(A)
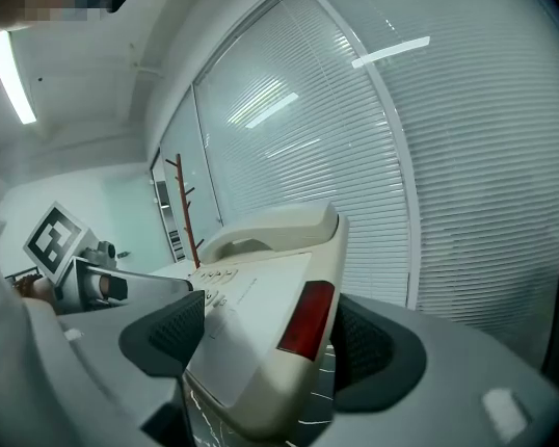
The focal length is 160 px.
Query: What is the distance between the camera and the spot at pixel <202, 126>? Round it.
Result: About 109 cm from the camera.
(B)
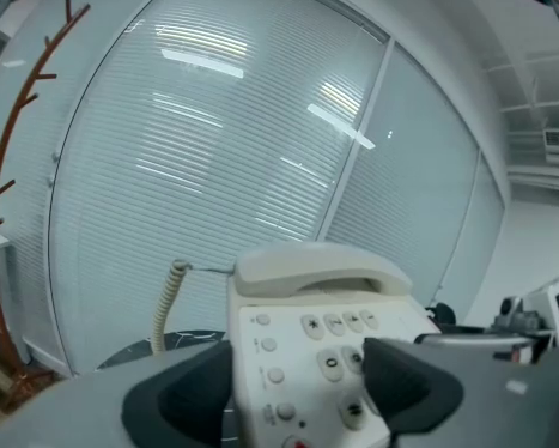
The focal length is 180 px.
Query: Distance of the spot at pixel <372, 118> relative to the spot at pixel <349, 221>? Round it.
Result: It comes to 52 cm.
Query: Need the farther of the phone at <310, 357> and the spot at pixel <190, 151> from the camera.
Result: It's the spot at pixel <190, 151>.
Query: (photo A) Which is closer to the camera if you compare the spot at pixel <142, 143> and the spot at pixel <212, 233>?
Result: The spot at pixel <212, 233> is closer.
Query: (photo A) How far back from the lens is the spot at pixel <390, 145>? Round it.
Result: Roughly 48 cm from the viewpoint.
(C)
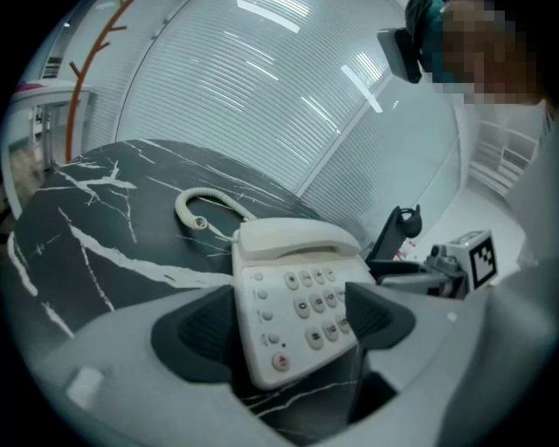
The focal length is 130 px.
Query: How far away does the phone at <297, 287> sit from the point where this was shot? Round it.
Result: Close to 13 cm.
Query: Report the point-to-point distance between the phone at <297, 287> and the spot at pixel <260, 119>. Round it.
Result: My estimate is 69 cm.
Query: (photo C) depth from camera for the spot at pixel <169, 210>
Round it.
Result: I'd estimate 15 cm.
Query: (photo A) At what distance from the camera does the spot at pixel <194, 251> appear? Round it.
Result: 112 cm from the camera.
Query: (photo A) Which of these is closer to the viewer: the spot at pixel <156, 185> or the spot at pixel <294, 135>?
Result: The spot at pixel <294, 135> sits closer.
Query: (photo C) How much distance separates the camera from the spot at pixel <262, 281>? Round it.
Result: Approximately 12 cm.
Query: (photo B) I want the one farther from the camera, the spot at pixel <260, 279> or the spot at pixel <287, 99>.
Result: The spot at pixel <287, 99> is farther.
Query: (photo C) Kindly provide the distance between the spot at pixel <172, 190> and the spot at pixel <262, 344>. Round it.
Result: The distance is about 24 cm.
